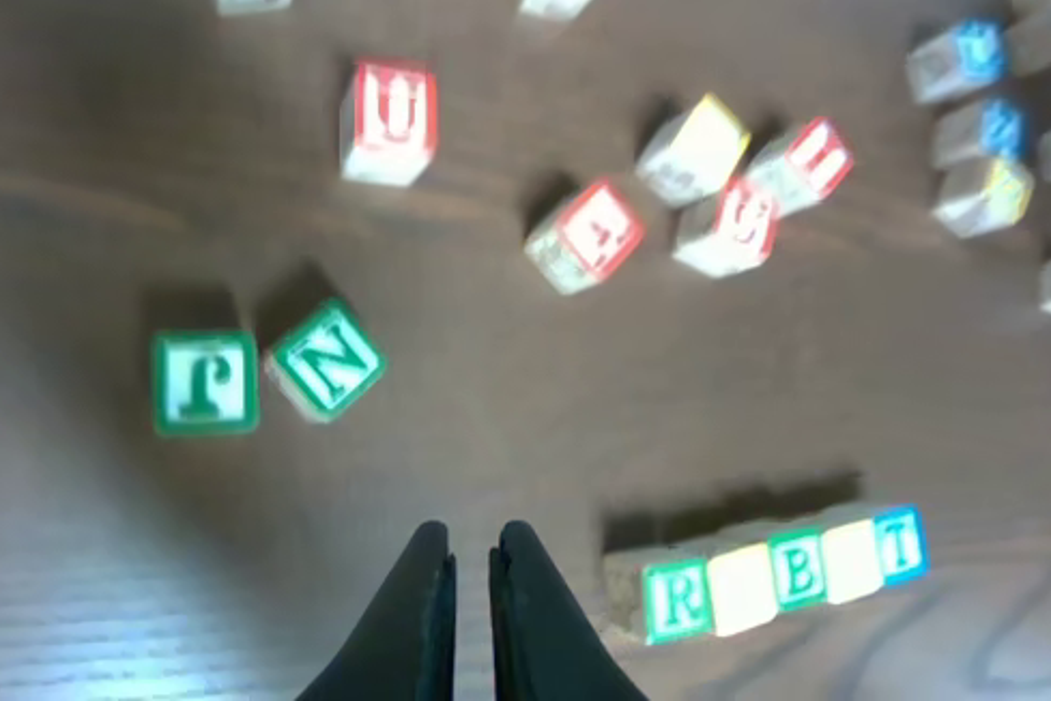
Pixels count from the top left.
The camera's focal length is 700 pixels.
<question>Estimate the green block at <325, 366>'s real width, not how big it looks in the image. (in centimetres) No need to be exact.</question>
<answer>Approx. 3cm</answer>
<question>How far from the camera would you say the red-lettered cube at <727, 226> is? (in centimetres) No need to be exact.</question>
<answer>Approx. 31cm</answer>
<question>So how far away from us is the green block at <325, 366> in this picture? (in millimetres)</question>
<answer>Approx. 234mm</answer>
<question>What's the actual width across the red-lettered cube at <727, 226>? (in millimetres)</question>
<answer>Approx. 40mm</answer>
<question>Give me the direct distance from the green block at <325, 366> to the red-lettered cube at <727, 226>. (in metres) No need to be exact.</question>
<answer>Approx. 0.19m</answer>
